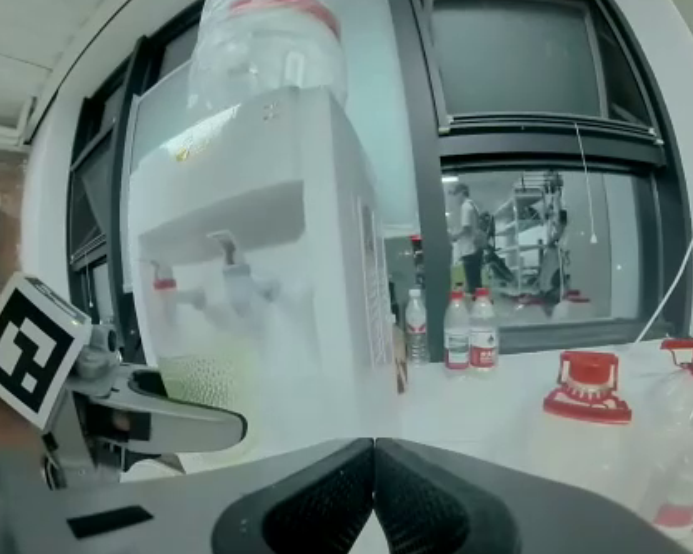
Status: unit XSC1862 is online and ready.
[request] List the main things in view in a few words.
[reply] Water cooler, plastic bottles, windows, gripper
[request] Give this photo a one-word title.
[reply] Hydration
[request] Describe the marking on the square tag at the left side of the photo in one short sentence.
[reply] It has a blocky black-and-white pattern with a white border.
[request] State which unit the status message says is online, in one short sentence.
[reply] The unit online is XSC1862.
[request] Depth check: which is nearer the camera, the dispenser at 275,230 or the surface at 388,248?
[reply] dispenser at 275,230
